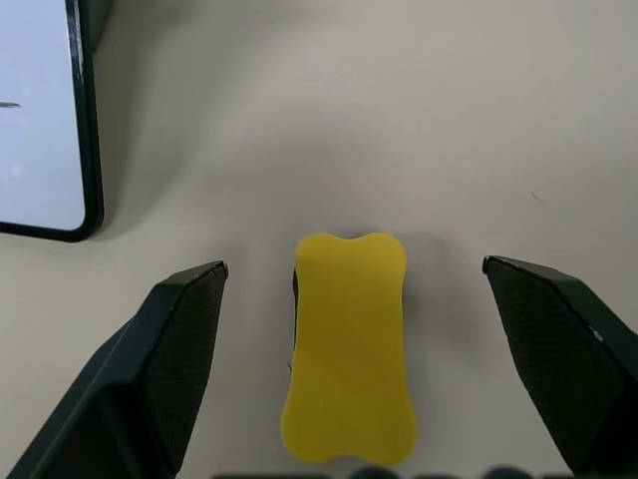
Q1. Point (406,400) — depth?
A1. 11.2 cm.

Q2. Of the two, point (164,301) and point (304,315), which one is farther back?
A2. Point (304,315).

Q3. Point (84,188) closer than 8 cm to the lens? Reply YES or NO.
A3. NO.

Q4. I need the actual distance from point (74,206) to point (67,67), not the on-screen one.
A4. 4.5 cm.

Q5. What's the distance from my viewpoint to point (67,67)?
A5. 12.2 cm.

